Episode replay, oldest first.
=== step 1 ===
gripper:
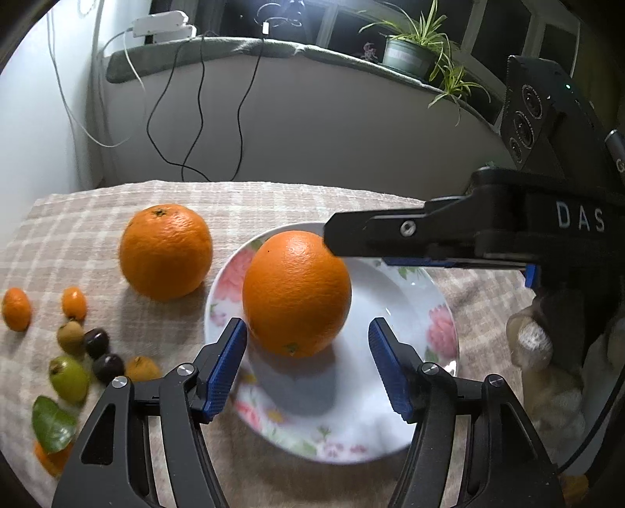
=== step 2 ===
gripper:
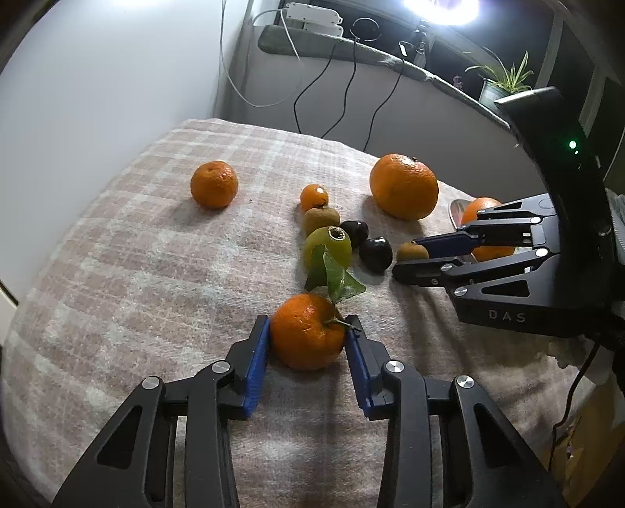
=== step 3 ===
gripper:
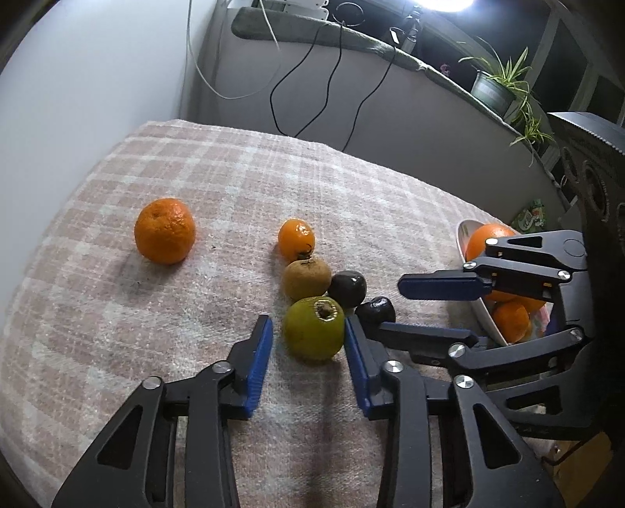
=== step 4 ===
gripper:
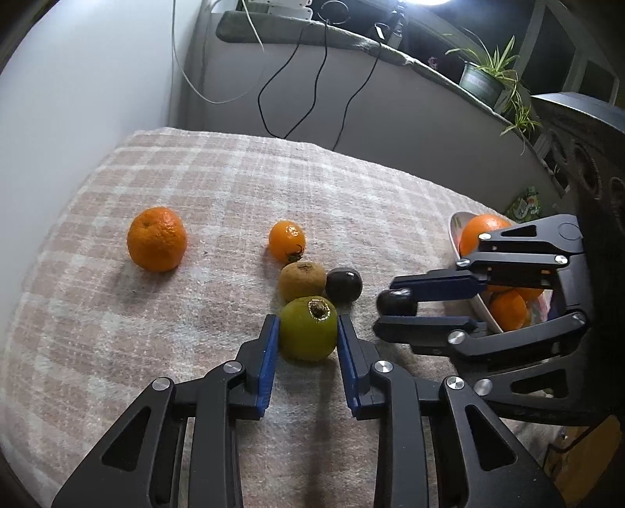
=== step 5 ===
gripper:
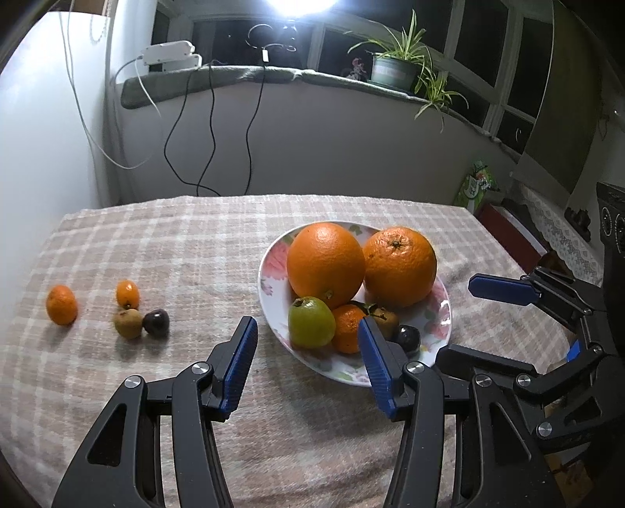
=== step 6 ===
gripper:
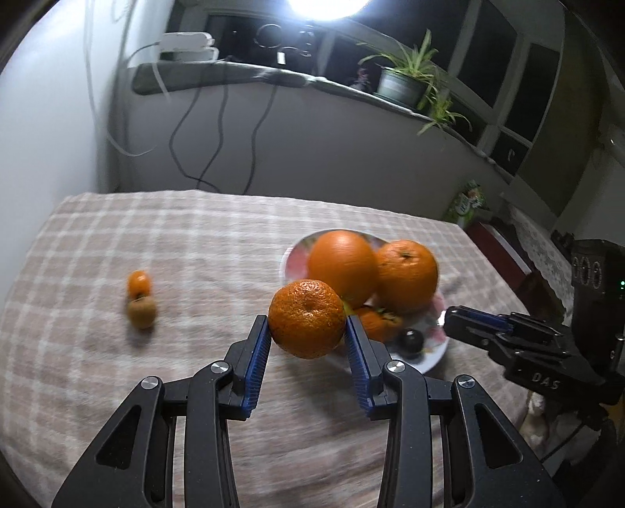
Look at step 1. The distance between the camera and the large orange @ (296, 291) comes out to 11.5 cm.
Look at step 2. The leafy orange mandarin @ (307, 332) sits 10.0 cm from the camera.
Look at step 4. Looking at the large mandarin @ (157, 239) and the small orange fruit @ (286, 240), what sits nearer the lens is the large mandarin.
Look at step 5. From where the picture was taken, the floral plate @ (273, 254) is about 21.3 cm away.
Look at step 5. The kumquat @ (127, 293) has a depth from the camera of 17.0 cm.
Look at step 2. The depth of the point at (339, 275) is 11.8 cm.
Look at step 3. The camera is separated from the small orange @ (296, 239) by 15.0 cm.
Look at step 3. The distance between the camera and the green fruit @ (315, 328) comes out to 10.8 cm.
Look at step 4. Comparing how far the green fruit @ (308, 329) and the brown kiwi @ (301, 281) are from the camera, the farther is the brown kiwi.
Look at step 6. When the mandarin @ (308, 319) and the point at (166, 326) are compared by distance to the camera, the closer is the mandarin @ (308, 319).
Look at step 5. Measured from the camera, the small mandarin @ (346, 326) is 16.2 cm away.
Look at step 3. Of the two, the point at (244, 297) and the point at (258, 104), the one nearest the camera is the point at (244, 297).
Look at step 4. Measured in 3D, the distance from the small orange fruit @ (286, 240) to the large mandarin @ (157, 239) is 7.9 cm.
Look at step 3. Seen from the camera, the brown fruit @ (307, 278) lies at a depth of 13.3 cm.
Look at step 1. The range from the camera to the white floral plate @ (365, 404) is 13.3 cm.
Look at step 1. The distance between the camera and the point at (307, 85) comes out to 42.1 cm.
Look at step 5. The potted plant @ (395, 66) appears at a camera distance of 49.2 cm.
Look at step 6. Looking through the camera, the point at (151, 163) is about 47.6 cm away.
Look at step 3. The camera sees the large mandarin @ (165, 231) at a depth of 11.3 cm.
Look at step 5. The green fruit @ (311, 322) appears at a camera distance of 14.6 cm.
